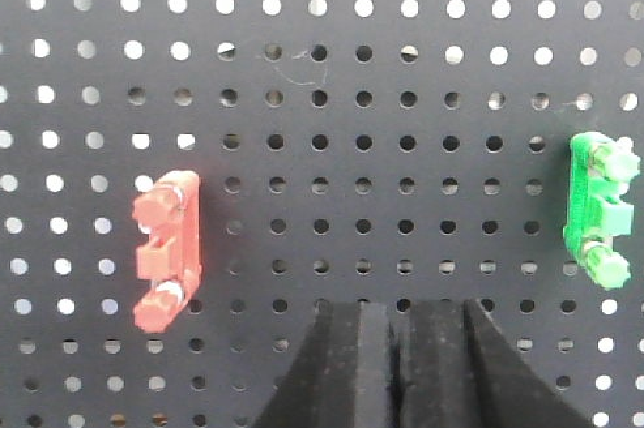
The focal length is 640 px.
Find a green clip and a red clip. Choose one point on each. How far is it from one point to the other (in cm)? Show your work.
Green clip: pixel (600, 212), depth ≈ 21.0 cm
Red clip: pixel (166, 253), depth ≈ 20.5 cm
Difference across the image ≈ 13.9 cm
Depth difference = 21.0 - 20.5 = 0.5 cm
Total distance = √(difference across the image² + depth difference²) = √(13.9² + 0.5²) = 13.9 cm
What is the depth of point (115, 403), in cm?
25.6
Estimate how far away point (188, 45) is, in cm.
23.1
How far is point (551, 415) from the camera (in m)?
0.076
